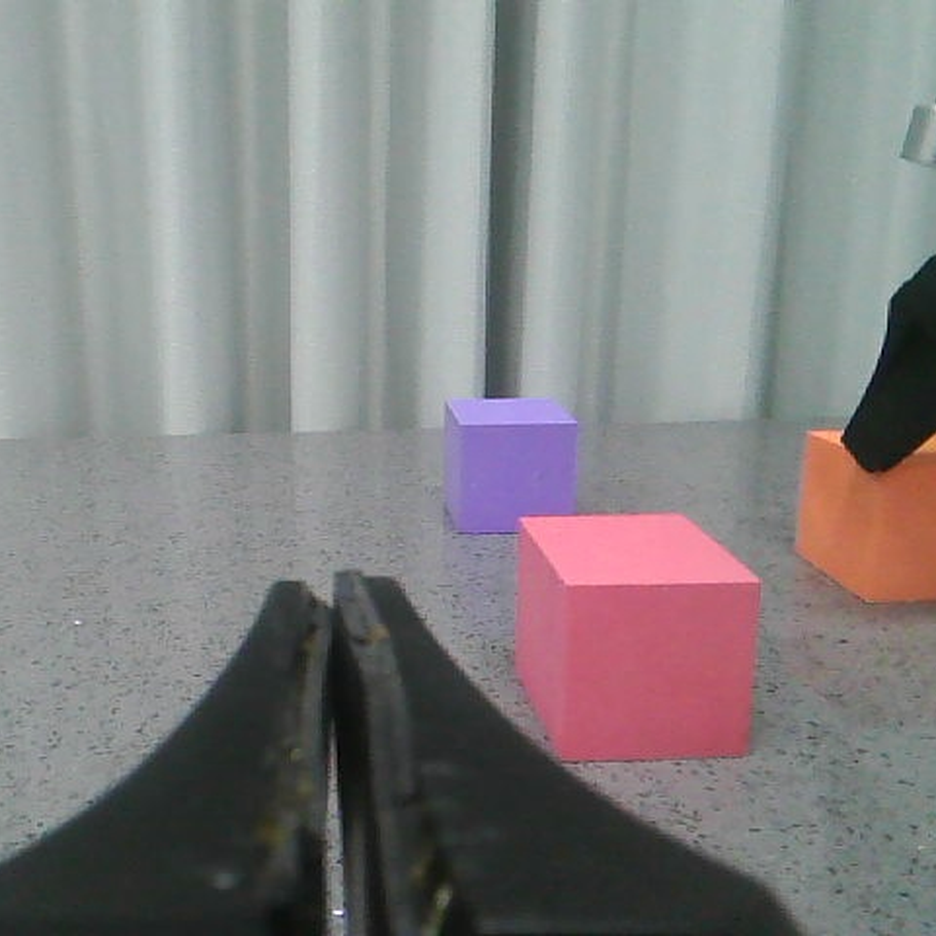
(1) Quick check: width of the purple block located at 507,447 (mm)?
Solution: 68 mm.
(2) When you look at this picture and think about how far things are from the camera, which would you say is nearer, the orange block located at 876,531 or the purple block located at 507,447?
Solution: The orange block.
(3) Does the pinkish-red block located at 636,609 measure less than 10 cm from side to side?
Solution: Yes.
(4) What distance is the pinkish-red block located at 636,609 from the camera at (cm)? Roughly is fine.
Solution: 29 cm.
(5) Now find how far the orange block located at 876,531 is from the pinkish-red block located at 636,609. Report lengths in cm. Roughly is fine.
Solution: 18 cm.
